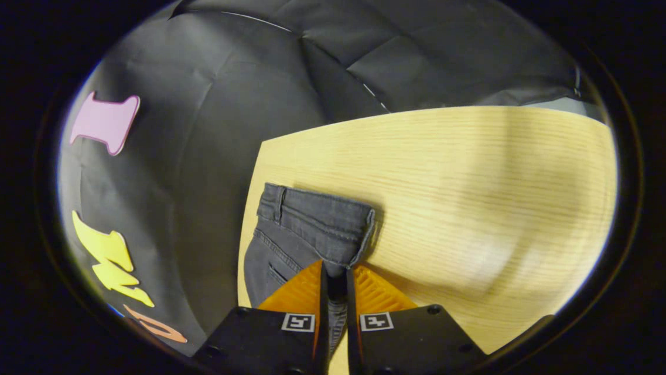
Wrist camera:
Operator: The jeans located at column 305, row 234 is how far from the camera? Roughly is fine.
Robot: 6 inches.
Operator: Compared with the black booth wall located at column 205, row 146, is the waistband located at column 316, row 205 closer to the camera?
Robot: Yep.
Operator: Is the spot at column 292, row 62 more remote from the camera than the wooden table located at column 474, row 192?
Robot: Yep.
